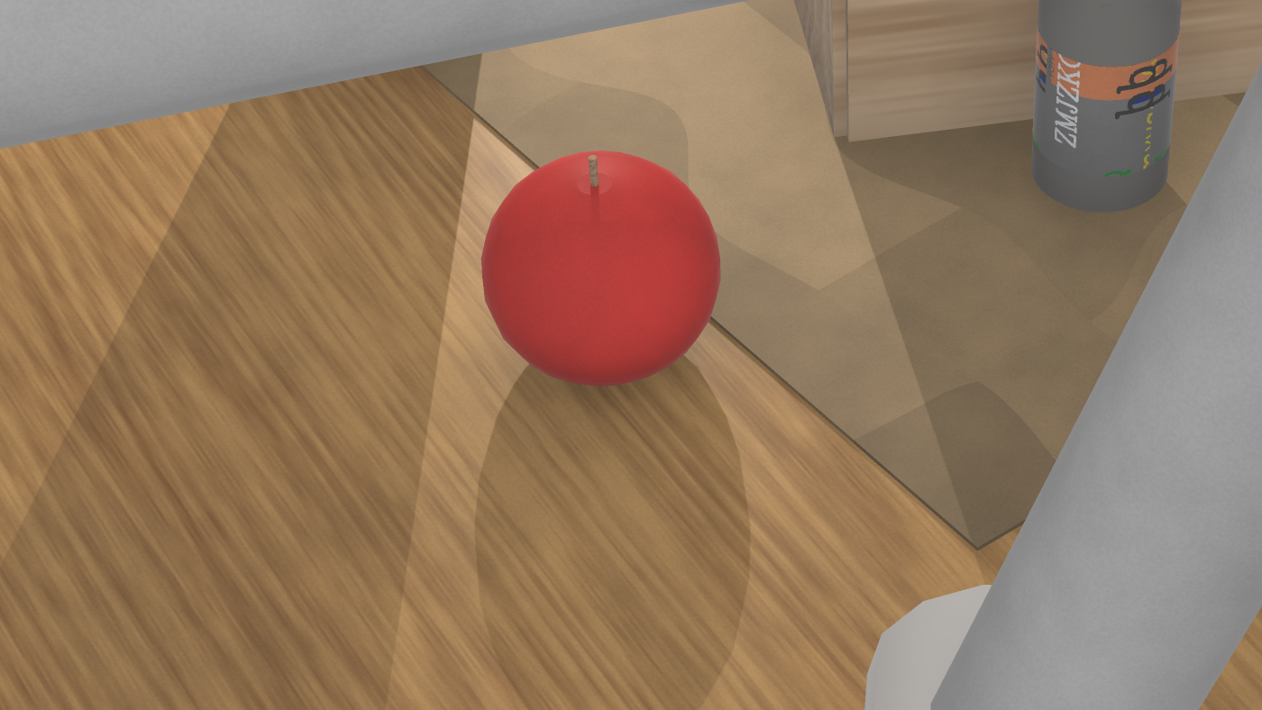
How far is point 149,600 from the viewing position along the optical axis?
0.94 metres

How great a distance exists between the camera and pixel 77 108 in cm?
51.5

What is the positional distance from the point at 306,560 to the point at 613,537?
91mm

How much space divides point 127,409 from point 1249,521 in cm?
45.3

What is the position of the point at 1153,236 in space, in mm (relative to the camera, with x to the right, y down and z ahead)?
(168, -38, 1029)

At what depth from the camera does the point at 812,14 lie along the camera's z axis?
1.09 m

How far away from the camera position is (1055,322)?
1.00 metres

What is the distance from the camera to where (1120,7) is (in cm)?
98.9

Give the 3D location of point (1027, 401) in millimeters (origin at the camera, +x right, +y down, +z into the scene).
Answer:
(121, 14, 976)

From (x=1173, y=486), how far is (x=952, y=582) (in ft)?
0.95

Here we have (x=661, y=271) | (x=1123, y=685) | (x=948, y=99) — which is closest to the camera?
(x=1123, y=685)

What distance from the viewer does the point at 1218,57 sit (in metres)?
1.07

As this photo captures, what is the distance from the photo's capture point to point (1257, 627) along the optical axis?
0.91 m

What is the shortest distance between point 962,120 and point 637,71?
0.12m

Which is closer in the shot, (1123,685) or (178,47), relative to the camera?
(178,47)

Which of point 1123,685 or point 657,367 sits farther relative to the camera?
point 657,367

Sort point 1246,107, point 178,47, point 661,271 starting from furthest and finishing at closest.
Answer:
point 661,271, point 1246,107, point 178,47

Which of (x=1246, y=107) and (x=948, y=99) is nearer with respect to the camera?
(x=1246, y=107)

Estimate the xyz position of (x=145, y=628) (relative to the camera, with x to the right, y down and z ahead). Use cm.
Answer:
(-14.1, 7.9, 92.7)

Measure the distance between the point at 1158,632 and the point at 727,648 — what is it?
0.26 meters

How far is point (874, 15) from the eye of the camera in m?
1.04

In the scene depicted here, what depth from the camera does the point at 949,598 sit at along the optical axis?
0.76 metres

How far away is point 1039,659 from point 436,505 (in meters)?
0.31
